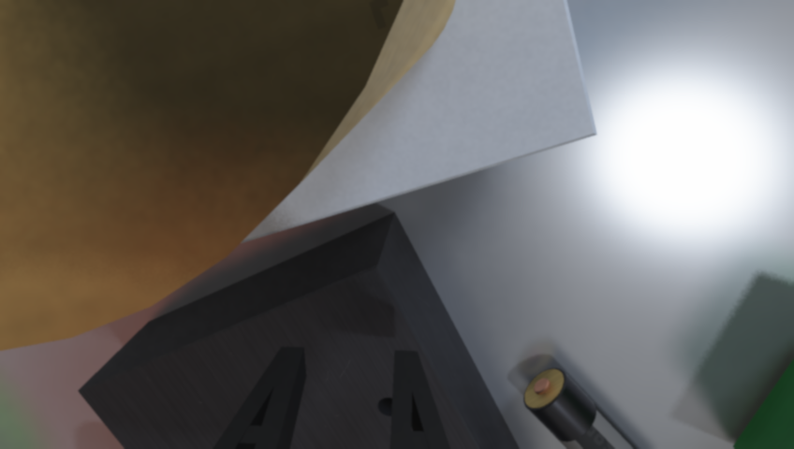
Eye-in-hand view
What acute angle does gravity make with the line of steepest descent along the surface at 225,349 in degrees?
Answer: ~90°
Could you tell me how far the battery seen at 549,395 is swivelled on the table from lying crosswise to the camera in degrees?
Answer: ~47°
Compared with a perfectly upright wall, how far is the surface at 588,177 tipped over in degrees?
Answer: ~90°
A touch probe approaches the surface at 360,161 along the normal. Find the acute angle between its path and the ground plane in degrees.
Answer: ~90°
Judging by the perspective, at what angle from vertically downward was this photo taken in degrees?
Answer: ~22°
